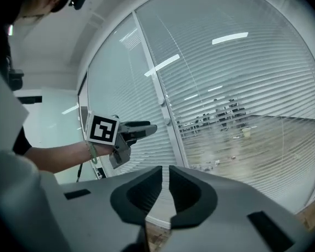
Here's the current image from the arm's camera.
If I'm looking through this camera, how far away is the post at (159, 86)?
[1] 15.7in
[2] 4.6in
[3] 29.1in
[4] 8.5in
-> 1
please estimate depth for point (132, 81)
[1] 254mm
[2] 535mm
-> 2
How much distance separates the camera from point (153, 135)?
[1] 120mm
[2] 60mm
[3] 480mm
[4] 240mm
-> 3
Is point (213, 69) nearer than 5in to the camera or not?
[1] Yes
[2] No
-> 2
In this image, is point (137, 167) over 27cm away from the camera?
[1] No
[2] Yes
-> 2
